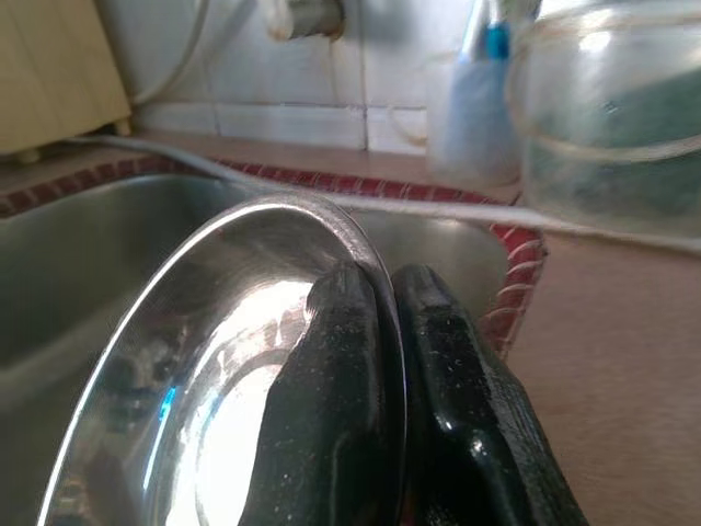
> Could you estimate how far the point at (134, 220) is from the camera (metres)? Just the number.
0.428
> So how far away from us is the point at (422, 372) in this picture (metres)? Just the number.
0.067
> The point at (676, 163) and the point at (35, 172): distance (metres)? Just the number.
0.501
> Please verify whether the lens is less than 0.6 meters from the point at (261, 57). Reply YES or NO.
YES.
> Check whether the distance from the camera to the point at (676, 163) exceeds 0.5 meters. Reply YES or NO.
NO.
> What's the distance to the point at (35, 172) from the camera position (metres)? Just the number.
0.417
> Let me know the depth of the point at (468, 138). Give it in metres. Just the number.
0.274
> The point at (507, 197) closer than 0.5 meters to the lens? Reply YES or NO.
YES.
